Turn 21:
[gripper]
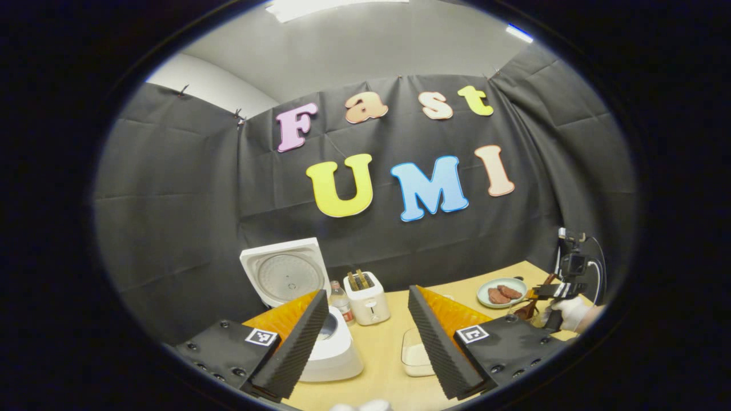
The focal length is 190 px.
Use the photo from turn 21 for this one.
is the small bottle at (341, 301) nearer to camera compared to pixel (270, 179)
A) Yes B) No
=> A
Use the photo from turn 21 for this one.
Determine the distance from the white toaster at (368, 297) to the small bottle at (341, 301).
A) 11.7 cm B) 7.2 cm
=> A
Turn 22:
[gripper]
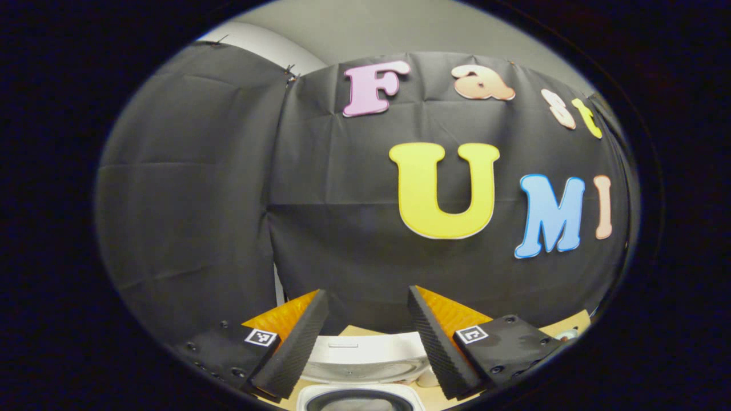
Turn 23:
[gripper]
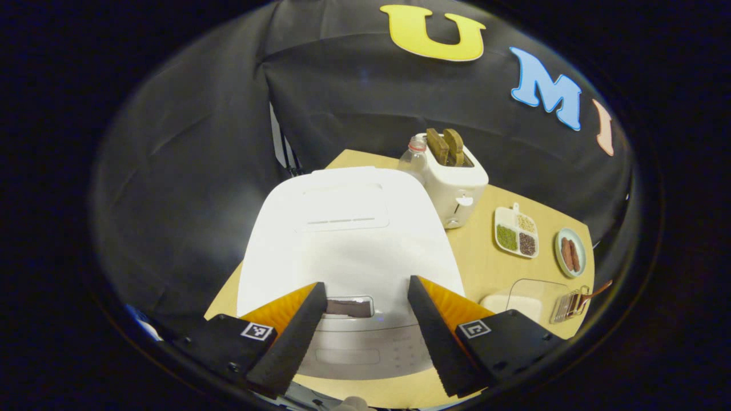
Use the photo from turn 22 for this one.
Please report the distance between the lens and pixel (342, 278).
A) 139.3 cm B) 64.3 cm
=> B
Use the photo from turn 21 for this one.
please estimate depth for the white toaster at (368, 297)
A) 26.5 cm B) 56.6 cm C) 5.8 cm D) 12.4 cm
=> B
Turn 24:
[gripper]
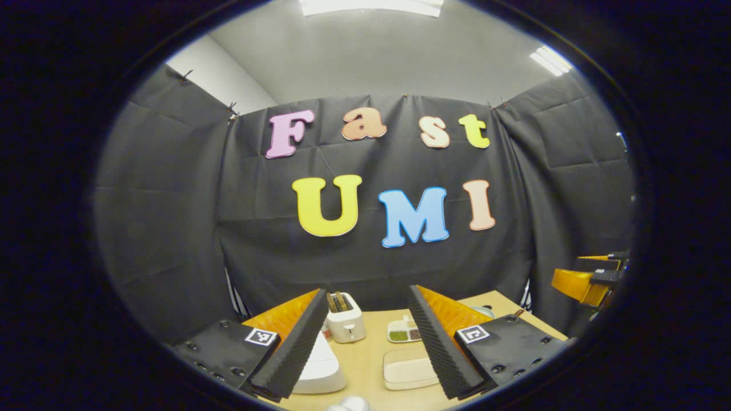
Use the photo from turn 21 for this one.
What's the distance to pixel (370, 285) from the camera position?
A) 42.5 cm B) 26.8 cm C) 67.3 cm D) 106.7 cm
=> C
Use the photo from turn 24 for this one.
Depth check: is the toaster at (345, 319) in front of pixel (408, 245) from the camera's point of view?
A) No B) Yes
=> B
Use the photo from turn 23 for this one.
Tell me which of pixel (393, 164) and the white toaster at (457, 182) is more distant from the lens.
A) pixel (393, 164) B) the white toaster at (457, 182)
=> A
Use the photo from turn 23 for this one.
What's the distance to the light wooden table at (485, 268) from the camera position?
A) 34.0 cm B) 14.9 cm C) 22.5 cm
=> A
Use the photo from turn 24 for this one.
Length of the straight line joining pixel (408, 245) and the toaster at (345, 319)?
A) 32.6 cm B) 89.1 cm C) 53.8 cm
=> C
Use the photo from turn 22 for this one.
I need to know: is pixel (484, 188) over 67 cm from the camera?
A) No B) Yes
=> A
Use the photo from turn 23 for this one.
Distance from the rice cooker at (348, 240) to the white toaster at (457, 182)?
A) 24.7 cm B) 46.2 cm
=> A
